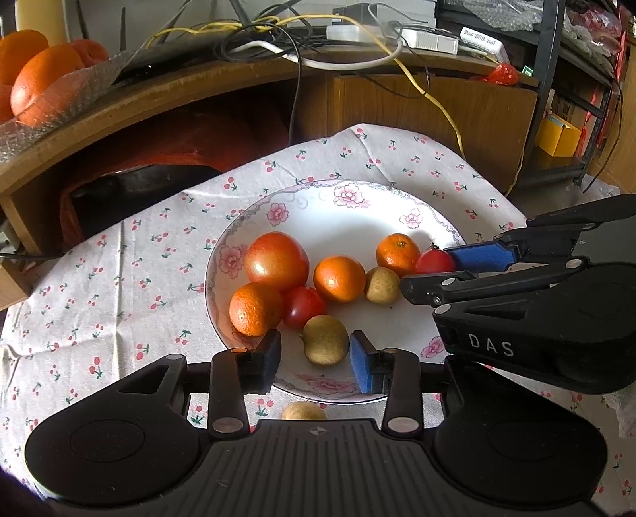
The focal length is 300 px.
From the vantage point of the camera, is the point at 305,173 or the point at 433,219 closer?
the point at 433,219

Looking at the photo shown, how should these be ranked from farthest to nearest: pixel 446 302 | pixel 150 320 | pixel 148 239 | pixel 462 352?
pixel 148 239, pixel 150 320, pixel 446 302, pixel 462 352

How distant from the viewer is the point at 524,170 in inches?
24.46

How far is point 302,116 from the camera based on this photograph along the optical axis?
40.9 centimetres

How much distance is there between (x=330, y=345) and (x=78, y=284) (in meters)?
0.26

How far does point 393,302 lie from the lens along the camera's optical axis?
0.640ft

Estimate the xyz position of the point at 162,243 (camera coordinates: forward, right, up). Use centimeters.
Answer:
(25.4, -14.5, 2.3)

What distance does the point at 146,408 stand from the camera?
0.06m

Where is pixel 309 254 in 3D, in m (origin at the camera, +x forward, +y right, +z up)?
(0.229, -0.005, 0.011)

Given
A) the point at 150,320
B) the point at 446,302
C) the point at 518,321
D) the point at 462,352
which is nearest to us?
the point at 518,321

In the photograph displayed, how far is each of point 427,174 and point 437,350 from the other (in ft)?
0.71

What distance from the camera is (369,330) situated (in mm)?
184

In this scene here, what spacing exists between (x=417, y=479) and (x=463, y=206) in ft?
0.92

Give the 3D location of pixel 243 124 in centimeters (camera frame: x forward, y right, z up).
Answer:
(38.2, -10.5, 20.7)

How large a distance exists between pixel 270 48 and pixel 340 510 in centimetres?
33.5

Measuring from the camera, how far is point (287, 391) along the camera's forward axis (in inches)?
5.38

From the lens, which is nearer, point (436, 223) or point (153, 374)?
point (153, 374)

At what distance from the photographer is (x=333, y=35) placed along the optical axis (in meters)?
0.42

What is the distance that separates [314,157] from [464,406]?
0.29 metres

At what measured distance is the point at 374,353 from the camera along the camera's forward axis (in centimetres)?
10.7

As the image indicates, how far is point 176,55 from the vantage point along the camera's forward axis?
26.2cm

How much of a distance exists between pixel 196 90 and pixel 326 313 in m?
0.23

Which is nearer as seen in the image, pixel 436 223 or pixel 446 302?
pixel 446 302
